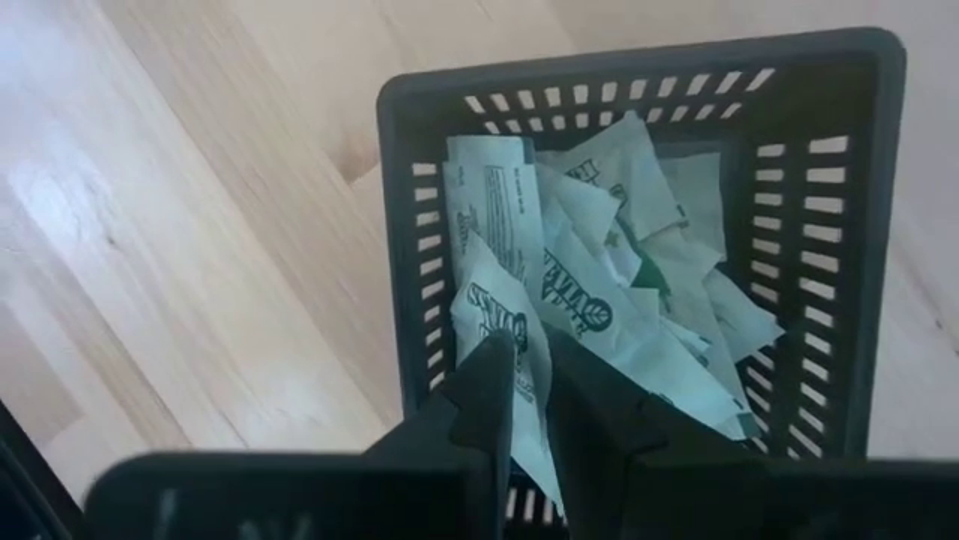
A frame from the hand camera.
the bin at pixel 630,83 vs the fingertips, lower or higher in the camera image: higher
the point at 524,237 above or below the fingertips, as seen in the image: above
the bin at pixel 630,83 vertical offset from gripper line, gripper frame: up: 5.6 centimetres
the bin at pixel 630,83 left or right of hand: right
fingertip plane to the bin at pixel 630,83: 2.9 centimetres
